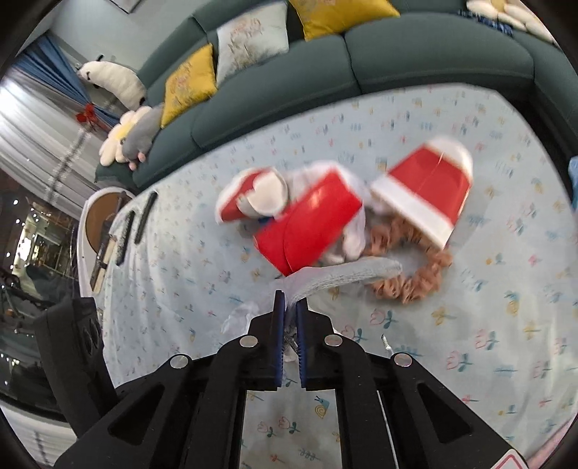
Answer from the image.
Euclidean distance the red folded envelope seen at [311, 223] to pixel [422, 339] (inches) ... 5.2
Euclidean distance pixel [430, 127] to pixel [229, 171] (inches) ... 12.9
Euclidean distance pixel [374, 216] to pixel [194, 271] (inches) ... 10.2
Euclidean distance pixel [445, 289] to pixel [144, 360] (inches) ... 18.0
